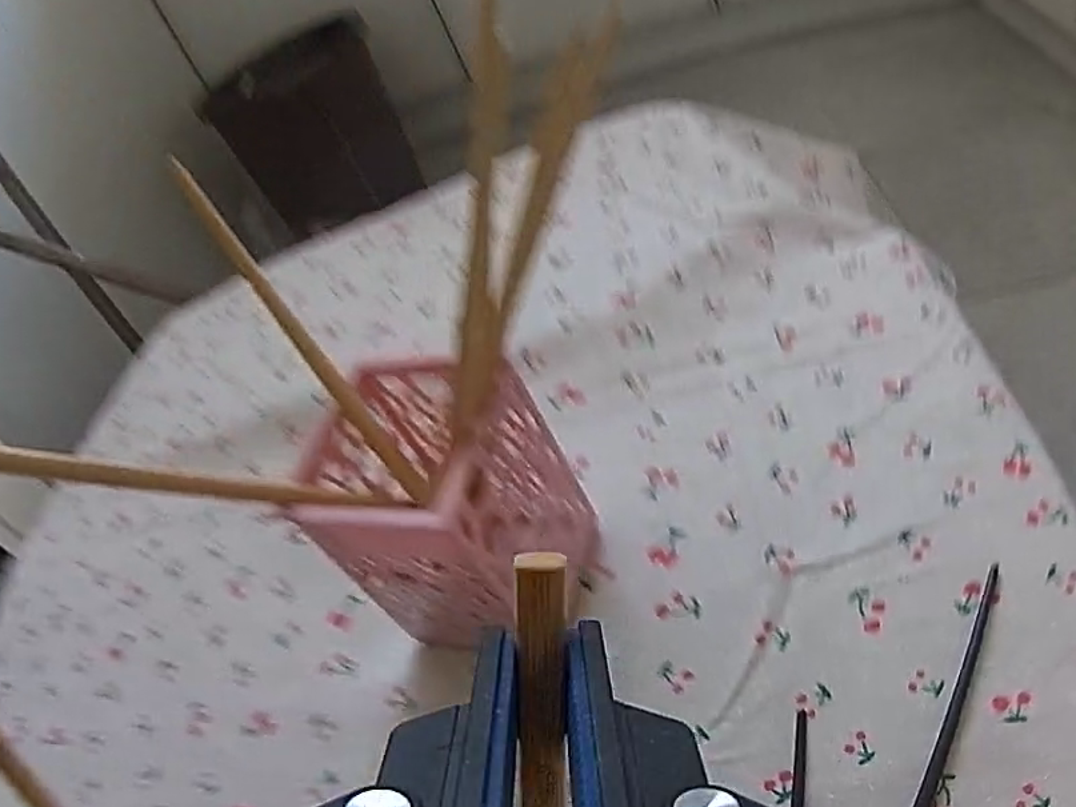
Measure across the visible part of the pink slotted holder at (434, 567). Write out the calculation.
Actual span ≈ 9.2 cm
Edges: (337, 565), (543, 420)
Apparent span = √((543 − 337)² + (565 − 420)²) = 252 px
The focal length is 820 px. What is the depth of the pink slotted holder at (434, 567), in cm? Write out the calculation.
Distance = focal length × actual span ÷ apparent span = 820 × 9.2 ÷ 252 = 29.9 cm
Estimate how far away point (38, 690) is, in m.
0.41
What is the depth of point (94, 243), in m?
0.86
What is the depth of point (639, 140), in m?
0.54
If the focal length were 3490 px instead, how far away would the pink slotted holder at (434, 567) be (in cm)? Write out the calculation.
Distance = focal length × actual span ÷ apparent span = 3490 × 9.2 ÷ 252 = 127.4 cm
